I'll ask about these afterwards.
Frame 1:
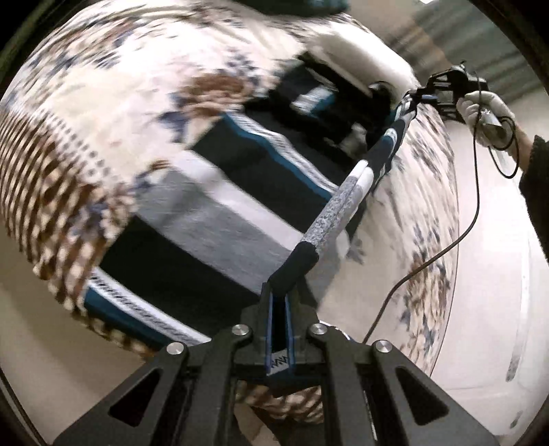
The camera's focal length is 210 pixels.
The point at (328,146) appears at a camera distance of 13.6 in.
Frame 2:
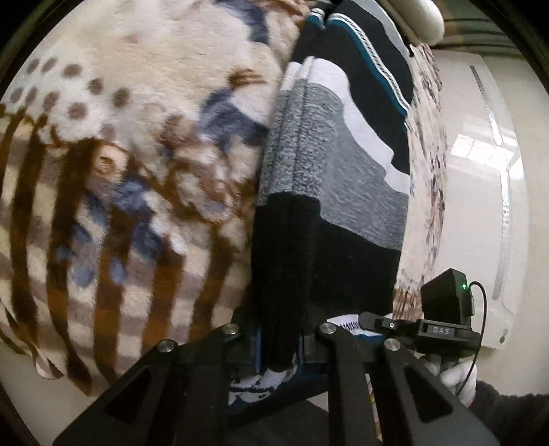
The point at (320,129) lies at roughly 4.0 in from the camera.
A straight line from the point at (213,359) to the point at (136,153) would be 3.5 in long.
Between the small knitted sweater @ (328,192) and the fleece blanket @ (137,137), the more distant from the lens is the small knitted sweater.
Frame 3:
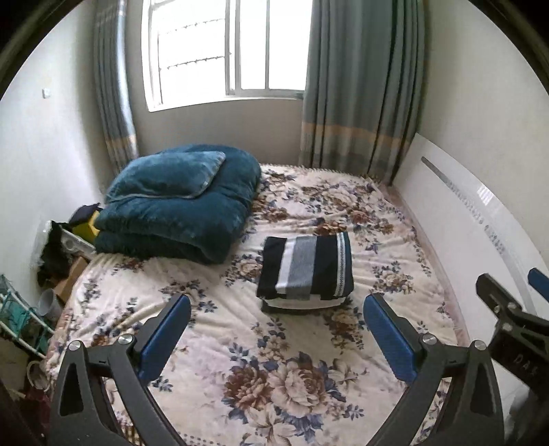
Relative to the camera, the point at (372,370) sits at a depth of 20.9 in.
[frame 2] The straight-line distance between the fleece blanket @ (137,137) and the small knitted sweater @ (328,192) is 4.5 in.
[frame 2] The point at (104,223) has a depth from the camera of 2.6 in.
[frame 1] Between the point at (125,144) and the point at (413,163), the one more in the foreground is the point at (125,144).
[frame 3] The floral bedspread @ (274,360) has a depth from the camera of 22.0 in.
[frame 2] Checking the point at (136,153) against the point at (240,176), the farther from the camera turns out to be the point at (240,176).
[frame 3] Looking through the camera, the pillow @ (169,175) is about 34.7 in away.
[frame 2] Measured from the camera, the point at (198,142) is 3.5 in away.
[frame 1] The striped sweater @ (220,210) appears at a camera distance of 9.4 in.
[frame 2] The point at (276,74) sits 4.4 in from the camera.
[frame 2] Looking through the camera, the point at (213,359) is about 2.5 in away.
